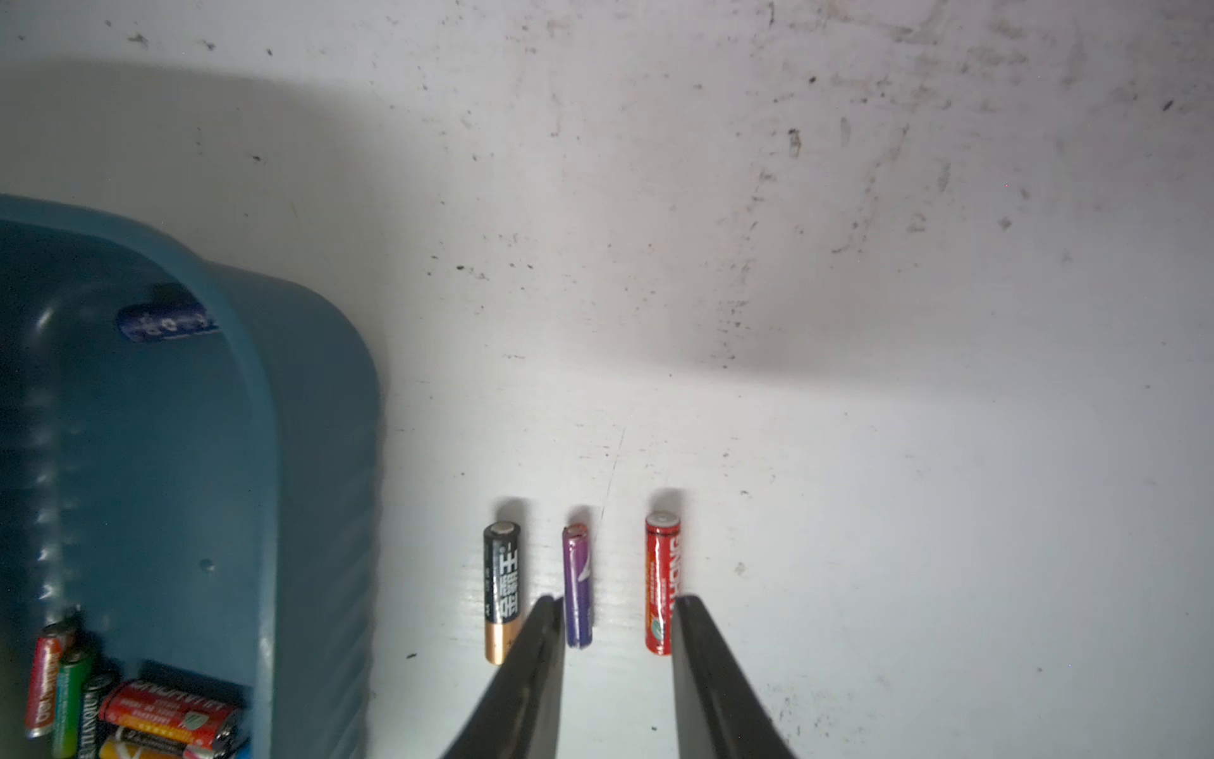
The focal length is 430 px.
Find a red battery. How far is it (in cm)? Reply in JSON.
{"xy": [664, 562], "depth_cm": 15.6}
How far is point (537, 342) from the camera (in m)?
0.16
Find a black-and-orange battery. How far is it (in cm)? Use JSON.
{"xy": [503, 620], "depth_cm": 16.0}
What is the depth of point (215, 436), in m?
0.17
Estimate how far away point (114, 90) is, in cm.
15.8
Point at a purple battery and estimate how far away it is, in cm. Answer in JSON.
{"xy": [575, 539], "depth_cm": 16.0}
